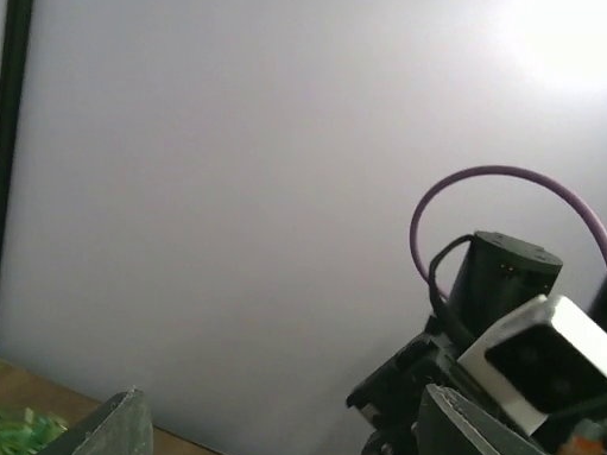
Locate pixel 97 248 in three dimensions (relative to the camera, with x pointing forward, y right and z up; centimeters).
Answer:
(83.3, -37.6, -3.9)

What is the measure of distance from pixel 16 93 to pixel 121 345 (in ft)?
1.609

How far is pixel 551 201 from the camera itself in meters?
0.679

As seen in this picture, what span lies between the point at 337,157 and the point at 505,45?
0.273 metres

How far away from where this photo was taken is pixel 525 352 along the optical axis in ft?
0.685

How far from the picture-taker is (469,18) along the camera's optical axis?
658mm

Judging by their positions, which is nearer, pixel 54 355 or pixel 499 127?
pixel 499 127

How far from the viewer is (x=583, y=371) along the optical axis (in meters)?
0.195

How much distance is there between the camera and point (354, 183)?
2.380ft

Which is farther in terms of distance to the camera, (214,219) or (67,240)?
(67,240)

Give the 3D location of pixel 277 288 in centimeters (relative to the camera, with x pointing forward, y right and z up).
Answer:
(77.9, -4.4, -10.2)

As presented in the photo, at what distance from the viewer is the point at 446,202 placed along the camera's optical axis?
0.707 metres

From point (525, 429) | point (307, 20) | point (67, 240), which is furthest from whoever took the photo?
point (67, 240)

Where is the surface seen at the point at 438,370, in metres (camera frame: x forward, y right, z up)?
(0.232, 0.067, -0.071)

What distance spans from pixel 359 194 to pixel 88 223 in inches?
19.25

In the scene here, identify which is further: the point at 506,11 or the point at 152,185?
the point at 152,185

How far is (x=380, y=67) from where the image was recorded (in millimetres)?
690

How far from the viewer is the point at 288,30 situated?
70.5 cm

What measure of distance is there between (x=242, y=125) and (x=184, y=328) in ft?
1.227

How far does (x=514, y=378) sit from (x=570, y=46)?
0.585 metres

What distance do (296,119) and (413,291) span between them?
0.325 metres

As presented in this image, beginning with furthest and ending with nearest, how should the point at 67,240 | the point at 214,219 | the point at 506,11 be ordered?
the point at 67,240 > the point at 214,219 > the point at 506,11

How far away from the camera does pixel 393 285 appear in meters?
0.742
